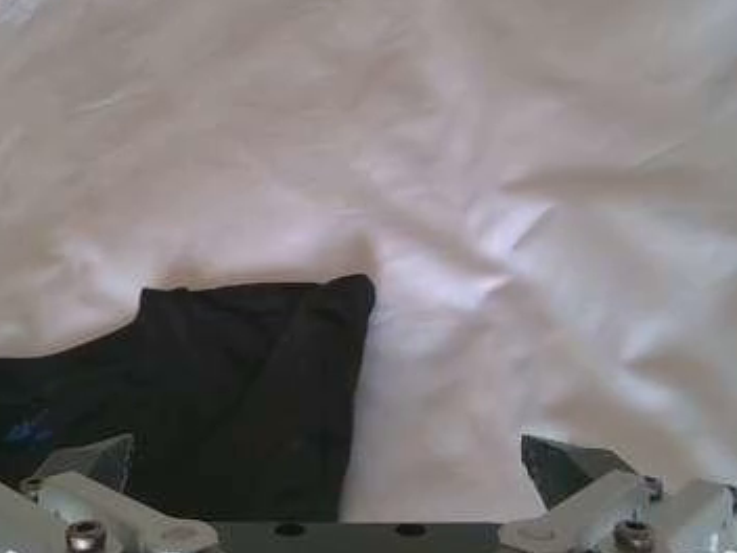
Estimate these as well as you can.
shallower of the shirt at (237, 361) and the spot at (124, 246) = The shirt at (237, 361).
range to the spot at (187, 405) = 0.405 m.
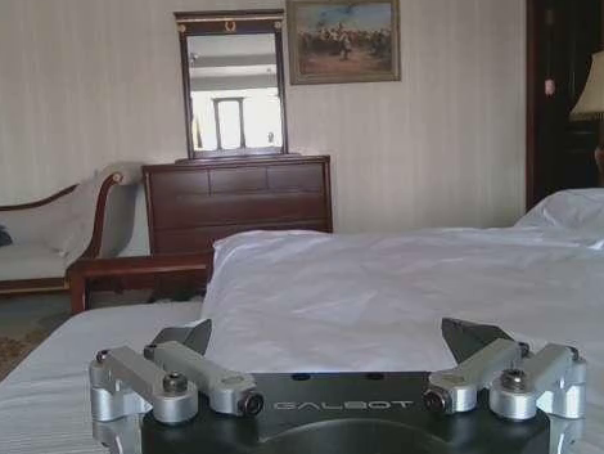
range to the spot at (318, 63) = 3.542 m.
